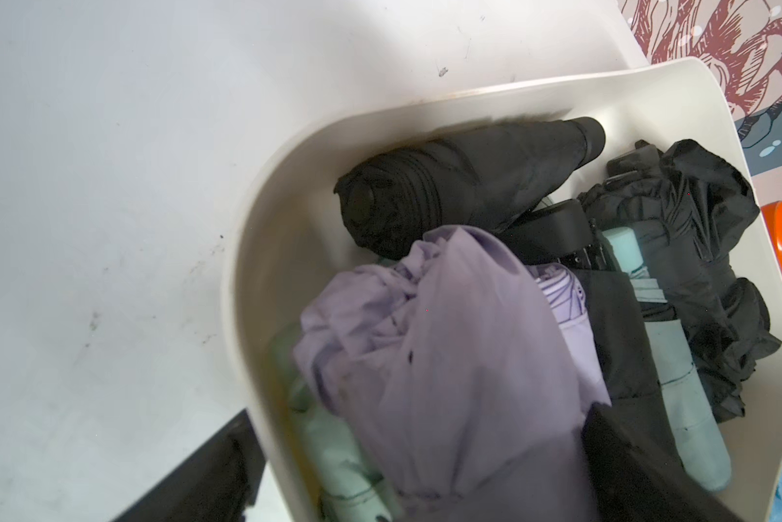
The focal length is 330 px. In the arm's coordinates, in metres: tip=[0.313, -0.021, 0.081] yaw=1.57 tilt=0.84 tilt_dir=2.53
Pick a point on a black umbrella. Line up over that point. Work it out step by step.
Black umbrella: at (471, 179)
Spot straight below the gripper: (345, 374)
Error right in the picture ≈ 0.025 m
Error up in the picture ≈ 0.075 m
Picture right, in the arm's axes = (cos(yaw), sin(yaw)) = (cos(1.57), sin(1.57)) = (0.001, 1.000)
Picture up, in the arm's axes = (-sin(yaw), cos(yaw)) = (-1.000, 0.001)
Move = error right * picture right + error up * picture up = 0.025 * (0.001, 1.000) + 0.075 * (-1.000, 0.001) = (-0.075, 0.025) m
Target = tip + move = (0.313, -0.021) + (-0.075, 0.025) = (0.238, 0.004) m
Length of the move = sqrt((-0.075)^2 + 0.025^2) = 0.079 m
Already lined up (within 0.02 m)? 0.079 >= 0.02, so no
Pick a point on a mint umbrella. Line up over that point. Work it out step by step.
Mint umbrella: at (683, 403)
Spot straight below the gripper: (345, 374)
Error right in the picture ≈ 0.189 m
Error up in the picture ≈ -0.026 m
Picture right, in the arm's axes = (cos(yaw), sin(yaw)) = (cos(1.57), sin(1.57)) = (0.001, 1.000)
Picture up, in the arm's axes = (-sin(yaw), cos(yaw)) = (-1.000, 0.001)
Move = error right * picture right + error up * picture up = 0.189 * (0.001, 1.000) + (-0.026) * (-1.000, 0.001) = (0.026, 0.189) m
Target = tip + move = (0.313, -0.021) + (0.026, 0.189) = (0.339, 0.168) m
Length of the move = sqrt(0.026^2 + 0.189^2) = 0.191 m
Already lined up (within 0.02 m)? 0.191 >= 0.02, so no
